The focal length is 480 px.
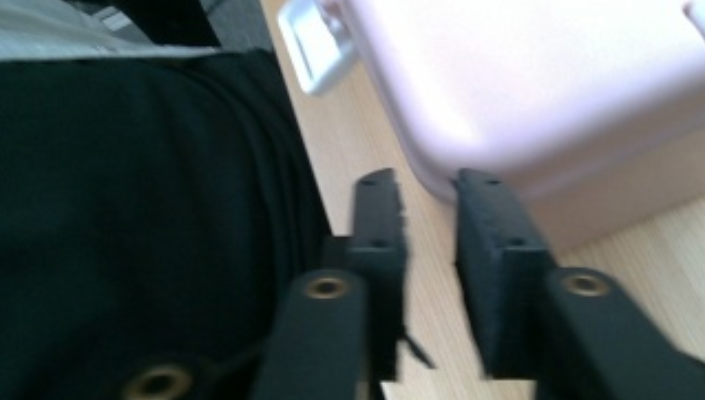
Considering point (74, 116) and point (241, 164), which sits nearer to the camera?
point (74, 116)

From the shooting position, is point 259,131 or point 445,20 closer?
point 445,20

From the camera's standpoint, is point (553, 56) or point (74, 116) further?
point (74, 116)

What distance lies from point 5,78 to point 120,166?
0.220 ft

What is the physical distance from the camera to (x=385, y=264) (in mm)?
78

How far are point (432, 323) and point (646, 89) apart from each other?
167mm

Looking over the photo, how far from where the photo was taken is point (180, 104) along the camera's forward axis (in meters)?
0.299

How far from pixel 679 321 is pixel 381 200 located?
19.6 cm

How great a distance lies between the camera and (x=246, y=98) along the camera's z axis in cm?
33.4

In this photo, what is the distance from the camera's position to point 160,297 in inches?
9.74

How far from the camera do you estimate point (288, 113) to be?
0.322m

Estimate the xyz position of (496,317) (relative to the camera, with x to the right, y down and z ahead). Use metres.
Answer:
(0.023, 0.019, 0.077)

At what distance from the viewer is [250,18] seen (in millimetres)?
1134

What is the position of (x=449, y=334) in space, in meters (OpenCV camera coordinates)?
(0.049, 0.067, 0.241)

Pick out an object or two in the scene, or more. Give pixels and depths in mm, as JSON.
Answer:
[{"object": "latch", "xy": [317, 36], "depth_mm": 193}]

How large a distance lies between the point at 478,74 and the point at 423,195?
0.147 metres

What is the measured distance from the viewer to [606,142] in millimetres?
116

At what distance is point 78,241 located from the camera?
233 mm
